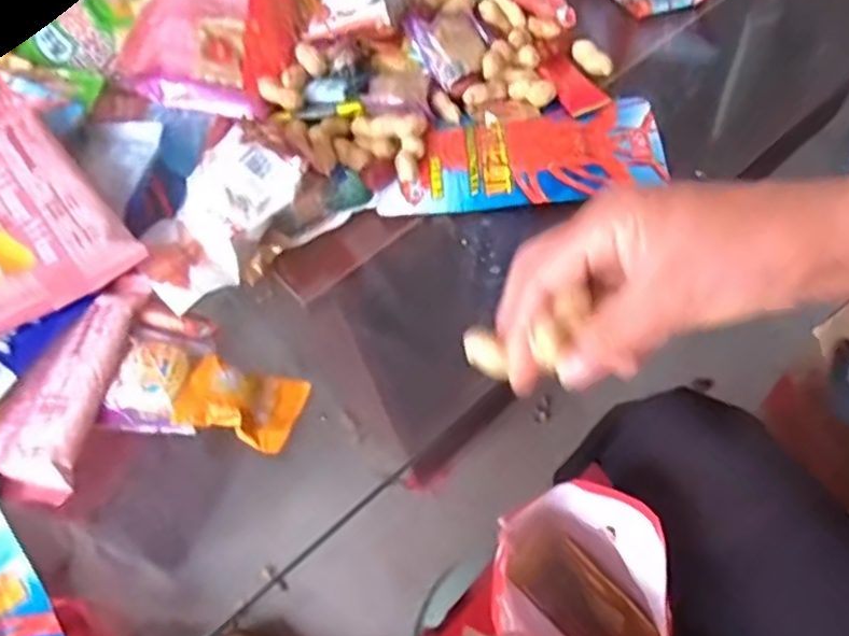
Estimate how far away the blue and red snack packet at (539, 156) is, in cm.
47.8
